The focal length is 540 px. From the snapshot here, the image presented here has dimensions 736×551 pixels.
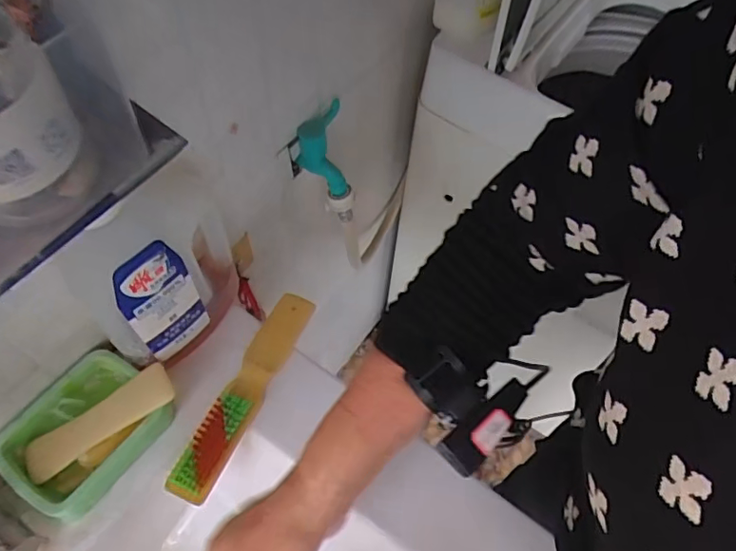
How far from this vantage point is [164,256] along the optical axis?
0.411 meters

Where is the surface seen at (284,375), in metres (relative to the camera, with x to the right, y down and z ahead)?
(-0.081, 0.097, 0.525)

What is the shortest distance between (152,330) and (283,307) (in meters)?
0.135

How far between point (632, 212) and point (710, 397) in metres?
0.095

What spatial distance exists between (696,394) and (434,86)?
60.0 centimetres

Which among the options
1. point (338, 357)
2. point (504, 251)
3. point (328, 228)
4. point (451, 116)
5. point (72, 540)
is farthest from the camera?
point (338, 357)

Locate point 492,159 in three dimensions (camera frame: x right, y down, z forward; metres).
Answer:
(0.178, -0.167, 0.778)

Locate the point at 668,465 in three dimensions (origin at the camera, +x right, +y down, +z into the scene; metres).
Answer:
(0.116, 0.074, 0.210)

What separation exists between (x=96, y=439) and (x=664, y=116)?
0.486 m

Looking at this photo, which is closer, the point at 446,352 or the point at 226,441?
the point at 446,352

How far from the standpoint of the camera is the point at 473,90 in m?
0.704

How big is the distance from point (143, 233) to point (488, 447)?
310 millimetres

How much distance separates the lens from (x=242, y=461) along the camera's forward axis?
1.600 feet

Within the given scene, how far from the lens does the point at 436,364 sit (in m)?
0.342

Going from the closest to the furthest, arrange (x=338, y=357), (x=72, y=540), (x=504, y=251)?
(x=504, y=251) → (x=72, y=540) → (x=338, y=357)

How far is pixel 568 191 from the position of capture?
0.291m

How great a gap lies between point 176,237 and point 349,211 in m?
0.252

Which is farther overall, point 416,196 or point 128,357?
point 416,196

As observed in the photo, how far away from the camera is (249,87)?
49.8 cm

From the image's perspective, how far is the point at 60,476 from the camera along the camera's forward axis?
0.465 metres

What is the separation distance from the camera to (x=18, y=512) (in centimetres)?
45.7

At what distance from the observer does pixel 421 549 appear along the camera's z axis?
1.495ft

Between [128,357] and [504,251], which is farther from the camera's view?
[128,357]
